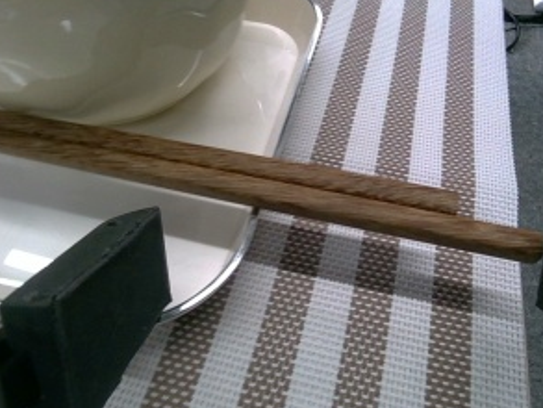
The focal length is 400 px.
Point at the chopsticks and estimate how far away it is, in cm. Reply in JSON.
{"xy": [230, 178], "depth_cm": 10.4}
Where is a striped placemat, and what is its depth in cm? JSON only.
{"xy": [406, 99], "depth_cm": 15.7}
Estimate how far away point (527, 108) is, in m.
1.042
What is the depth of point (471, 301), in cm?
11.2
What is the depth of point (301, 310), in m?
0.109
